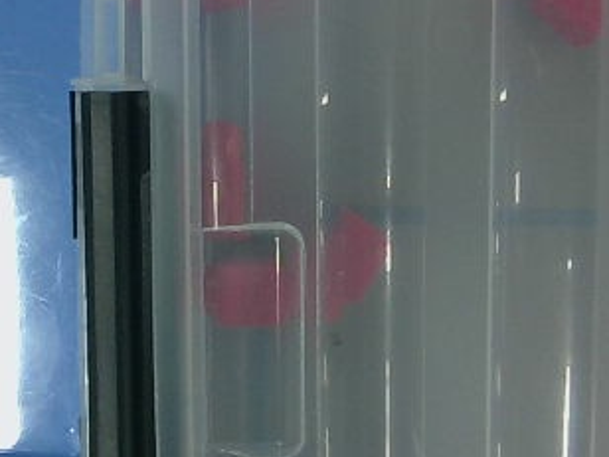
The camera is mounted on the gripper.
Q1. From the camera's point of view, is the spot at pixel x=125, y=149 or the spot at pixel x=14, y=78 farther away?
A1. spot at pixel x=14, y=78

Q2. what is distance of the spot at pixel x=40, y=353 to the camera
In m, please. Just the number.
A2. 0.477

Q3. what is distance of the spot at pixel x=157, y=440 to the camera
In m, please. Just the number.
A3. 0.317

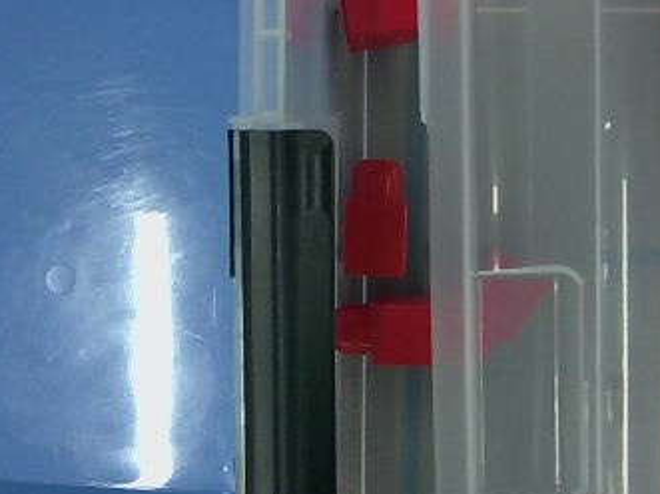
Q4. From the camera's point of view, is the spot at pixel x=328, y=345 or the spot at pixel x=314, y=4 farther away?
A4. spot at pixel x=314, y=4

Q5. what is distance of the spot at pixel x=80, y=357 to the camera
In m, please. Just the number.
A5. 0.492

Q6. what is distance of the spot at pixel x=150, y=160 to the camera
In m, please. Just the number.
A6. 0.481

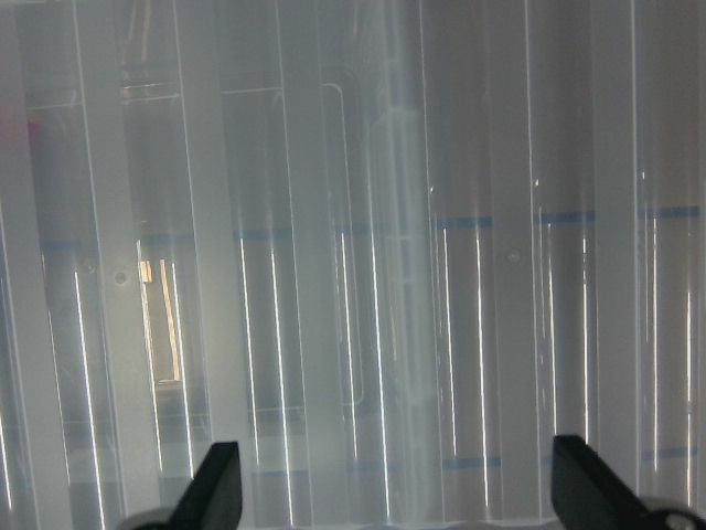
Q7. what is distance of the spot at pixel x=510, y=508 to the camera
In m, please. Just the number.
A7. 0.514

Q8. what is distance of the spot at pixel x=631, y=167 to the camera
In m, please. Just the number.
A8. 0.483

